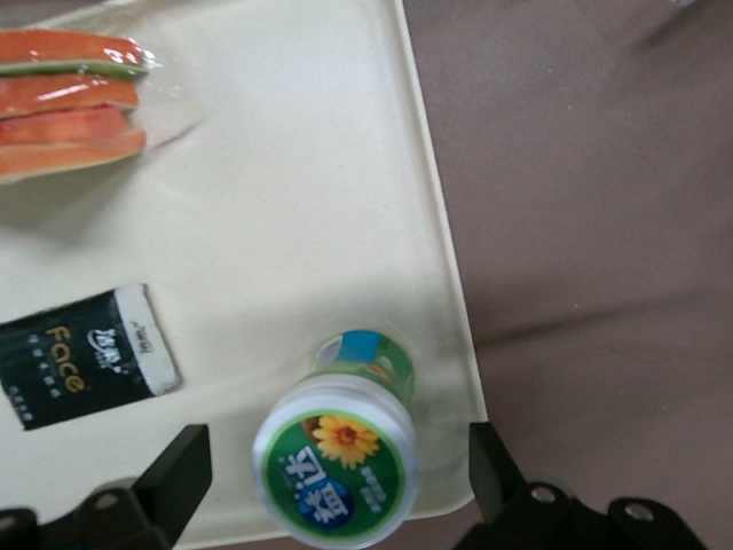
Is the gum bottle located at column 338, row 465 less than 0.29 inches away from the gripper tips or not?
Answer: no
